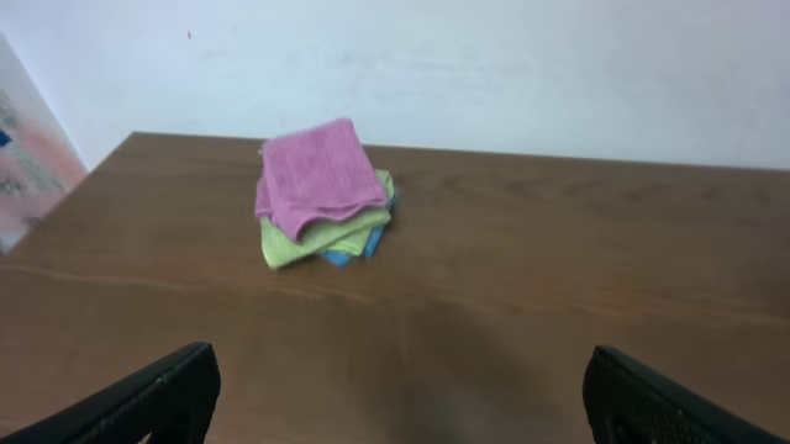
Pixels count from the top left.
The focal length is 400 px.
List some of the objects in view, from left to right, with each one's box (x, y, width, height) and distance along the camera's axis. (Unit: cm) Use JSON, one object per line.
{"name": "pink cloth", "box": [256, 118, 132, 124], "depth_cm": 51.2}
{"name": "green cloth", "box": [260, 170, 134, 98], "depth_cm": 50.2}
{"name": "blue cloth", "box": [320, 189, 79, 79], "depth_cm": 53.8}
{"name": "green cloth", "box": [323, 170, 72, 87], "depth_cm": 52.8}

